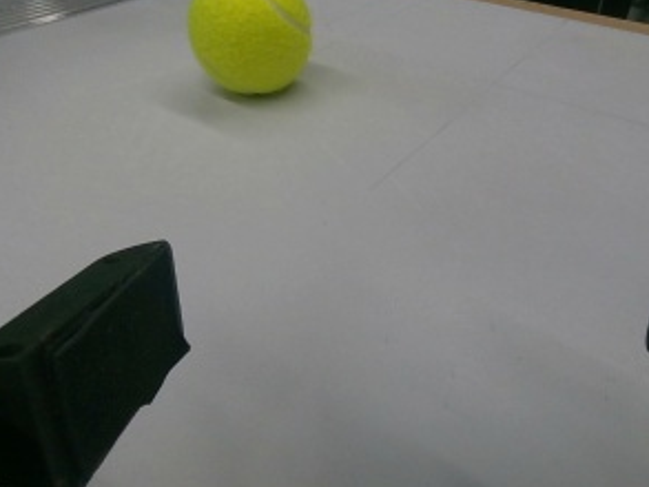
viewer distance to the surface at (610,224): 0.184 metres
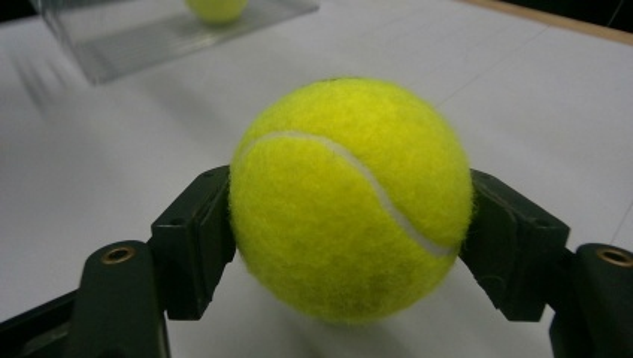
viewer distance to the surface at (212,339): 0.123 metres
